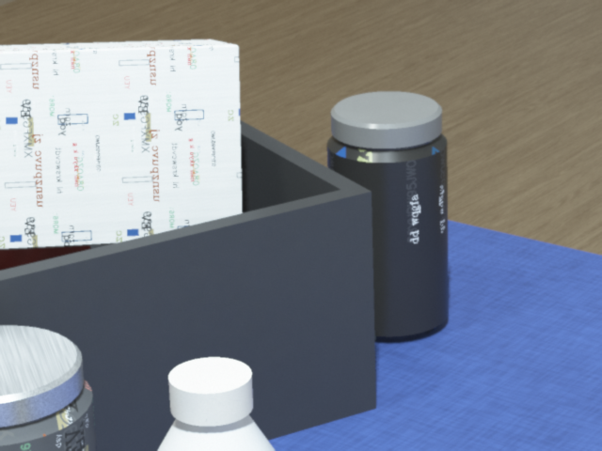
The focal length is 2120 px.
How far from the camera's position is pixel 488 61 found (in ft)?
14.006

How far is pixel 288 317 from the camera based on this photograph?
105.0 centimetres

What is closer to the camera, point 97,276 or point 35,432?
point 35,432

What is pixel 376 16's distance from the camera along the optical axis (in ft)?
15.098

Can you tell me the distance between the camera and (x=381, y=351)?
1160 millimetres

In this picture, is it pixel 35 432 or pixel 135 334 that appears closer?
pixel 35 432

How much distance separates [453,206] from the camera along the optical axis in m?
3.525

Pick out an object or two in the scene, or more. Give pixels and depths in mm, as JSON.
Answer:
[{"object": "jar", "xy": [403, 204], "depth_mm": 1137}]

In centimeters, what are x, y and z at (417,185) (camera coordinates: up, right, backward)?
(2.1, 6.2, -113.5)

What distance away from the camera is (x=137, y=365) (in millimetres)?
1014

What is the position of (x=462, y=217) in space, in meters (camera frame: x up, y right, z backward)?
(0.013, 0.264, -3.476)

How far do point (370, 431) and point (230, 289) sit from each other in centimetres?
11.0

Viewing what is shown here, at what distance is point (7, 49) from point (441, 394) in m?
0.286

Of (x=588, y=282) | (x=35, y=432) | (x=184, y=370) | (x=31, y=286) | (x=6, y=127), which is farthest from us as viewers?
(x=588, y=282)

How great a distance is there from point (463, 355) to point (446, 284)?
4.6 centimetres

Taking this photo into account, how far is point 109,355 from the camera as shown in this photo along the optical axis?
100.4cm

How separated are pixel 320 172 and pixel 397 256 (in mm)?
90

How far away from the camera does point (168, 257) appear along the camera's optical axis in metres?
1.004
